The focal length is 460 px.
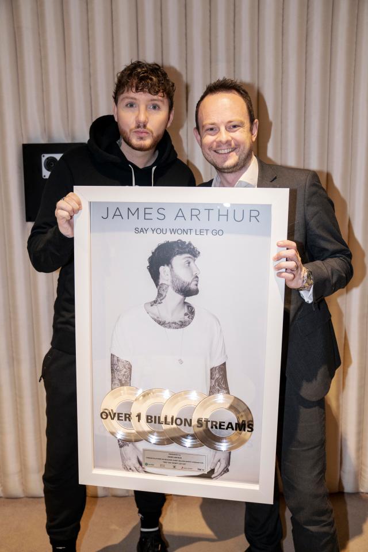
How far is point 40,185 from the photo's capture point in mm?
2021

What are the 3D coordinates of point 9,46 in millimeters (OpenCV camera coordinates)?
(-738, -967, 1951)

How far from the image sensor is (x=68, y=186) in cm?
156

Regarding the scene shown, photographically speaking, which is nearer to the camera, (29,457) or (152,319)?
(152,319)

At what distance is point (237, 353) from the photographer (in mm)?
1308

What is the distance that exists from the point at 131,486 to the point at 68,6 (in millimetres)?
1870

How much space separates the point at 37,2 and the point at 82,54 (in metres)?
0.27

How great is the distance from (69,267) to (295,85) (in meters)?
1.23

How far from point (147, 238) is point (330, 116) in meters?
1.18

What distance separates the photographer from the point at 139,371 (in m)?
1.36

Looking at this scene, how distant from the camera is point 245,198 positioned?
1201mm

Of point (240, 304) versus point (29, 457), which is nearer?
point (240, 304)

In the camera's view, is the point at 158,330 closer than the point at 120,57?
Yes

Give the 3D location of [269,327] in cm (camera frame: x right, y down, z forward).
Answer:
(23, 14, 127)

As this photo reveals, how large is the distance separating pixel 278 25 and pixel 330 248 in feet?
3.65

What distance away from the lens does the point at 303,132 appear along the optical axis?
2.03 m

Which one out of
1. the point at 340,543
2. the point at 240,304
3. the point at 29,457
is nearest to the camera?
the point at 240,304

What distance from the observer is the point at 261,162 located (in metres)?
1.49

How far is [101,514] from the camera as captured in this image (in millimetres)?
2123

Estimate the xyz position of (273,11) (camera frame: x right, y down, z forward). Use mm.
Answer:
(372, -1098, 1920)

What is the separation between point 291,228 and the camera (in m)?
1.39

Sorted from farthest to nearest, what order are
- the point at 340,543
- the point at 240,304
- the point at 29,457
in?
the point at 29,457, the point at 340,543, the point at 240,304

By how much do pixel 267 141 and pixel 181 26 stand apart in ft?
1.97
